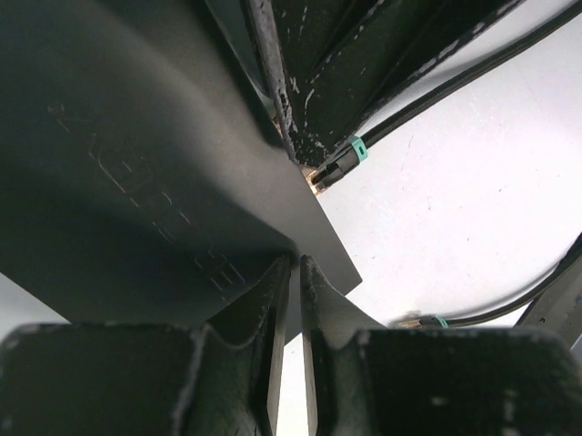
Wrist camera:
1. What depth would a depth sensor at the camera report for the teal-collared plug at <343, 163>? In millimetres, please. Leave out the unit.
166
2. What depth would a depth sensor at the camera report for the black box at <137, 163>? In millimetres, please. Leave out the unit.
124
3. What depth would a depth sensor at the camera report for the point at <38, 209>? In millimetres, please. Leave out the unit.
117
4. What depth would a depth sensor at the camera report for the point at <324, 82>? In millimetres, please. Leave out the unit.
103
5. What depth would a depth sensor at the camera report for the point at <496, 252>? In millimetres, please. Leave out the unit.
263
6. What depth would a depth sensor at the camera report for the point at <526, 89>? In millimetres, please. Leave out the unit.
216
7. Let me know the depth of the point at <395, 278>. In millimetres, please. Leave out the unit.
224
